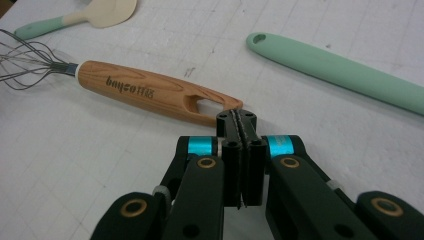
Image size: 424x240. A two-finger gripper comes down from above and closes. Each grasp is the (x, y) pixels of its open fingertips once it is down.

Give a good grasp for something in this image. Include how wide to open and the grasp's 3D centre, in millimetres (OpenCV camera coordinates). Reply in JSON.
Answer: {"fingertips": [[128, 125], [159, 66]], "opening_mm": 45, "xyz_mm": [-44, -16, 143]}

